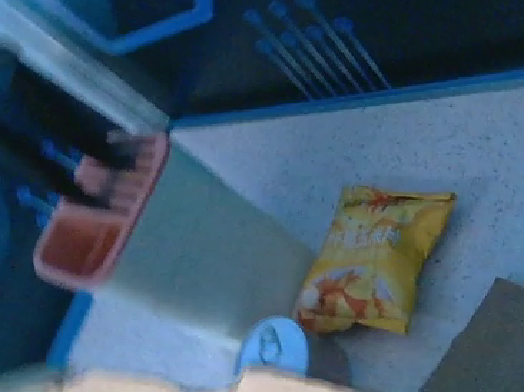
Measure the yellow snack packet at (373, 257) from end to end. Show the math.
Actual span: about 12.2 cm
Edge pixels: (347, 327), (398, 192)
Span in the image = sqrt((398 - 347)^2 + (327 - 192)^2) = 144 px
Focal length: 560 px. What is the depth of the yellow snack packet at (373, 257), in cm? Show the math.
Distance = focal length * actual span / span in the image = 560 * 12.2 / 144 = 47.4 cm
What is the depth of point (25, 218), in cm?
77.6
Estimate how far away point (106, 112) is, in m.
0.844
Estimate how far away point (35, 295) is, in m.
0.792
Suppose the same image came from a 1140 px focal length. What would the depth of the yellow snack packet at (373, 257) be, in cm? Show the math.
Distance = focal length * actual span / span in the image = 1140 * 12.2 / 144 = 96.6 cm
